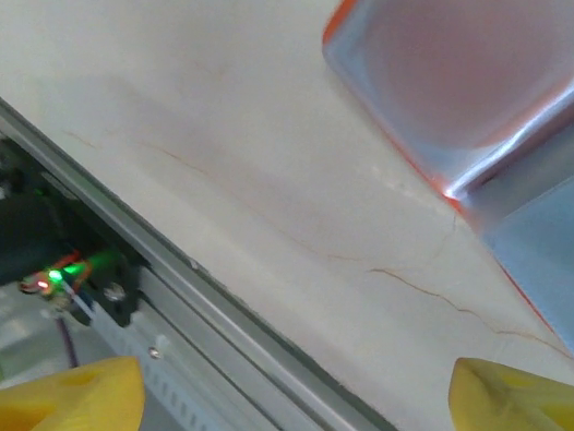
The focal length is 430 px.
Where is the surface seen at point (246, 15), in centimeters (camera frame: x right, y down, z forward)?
(-1.6, -7.9, 17.1)

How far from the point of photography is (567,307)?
0.115 meters

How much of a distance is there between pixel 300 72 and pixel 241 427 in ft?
0.705

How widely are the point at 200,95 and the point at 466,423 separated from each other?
6.70 inches

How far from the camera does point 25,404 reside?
72 millimetres

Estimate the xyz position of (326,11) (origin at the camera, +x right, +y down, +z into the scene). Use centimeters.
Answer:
(1.4, -7.0, 14.8)

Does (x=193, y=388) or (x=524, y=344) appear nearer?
(x=524, y=344)

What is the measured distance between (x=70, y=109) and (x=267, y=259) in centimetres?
18.3

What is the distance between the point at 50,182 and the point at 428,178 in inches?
11.66

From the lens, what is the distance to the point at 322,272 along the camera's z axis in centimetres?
18.5

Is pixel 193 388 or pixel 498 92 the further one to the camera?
pixel 193 388

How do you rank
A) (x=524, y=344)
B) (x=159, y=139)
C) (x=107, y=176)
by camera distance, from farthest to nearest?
(x=107, y=176)
(x=159, y=139)
(x=524, y=344)

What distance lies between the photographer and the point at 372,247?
16.4 cm

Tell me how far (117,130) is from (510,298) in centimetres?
22.5

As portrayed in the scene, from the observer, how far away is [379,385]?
0.598 ft

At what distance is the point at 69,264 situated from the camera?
0.330 m

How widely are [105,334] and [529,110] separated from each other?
0.357 meters

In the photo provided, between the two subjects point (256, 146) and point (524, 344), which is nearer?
point (524, 344)

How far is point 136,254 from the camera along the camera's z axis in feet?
0.935

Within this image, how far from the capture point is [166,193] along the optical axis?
242 millimetres

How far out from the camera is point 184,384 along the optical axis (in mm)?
295

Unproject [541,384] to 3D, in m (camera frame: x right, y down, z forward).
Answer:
(0.046, 0.031, 0.076)

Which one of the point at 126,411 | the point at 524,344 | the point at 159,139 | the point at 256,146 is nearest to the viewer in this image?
the point at 126,411
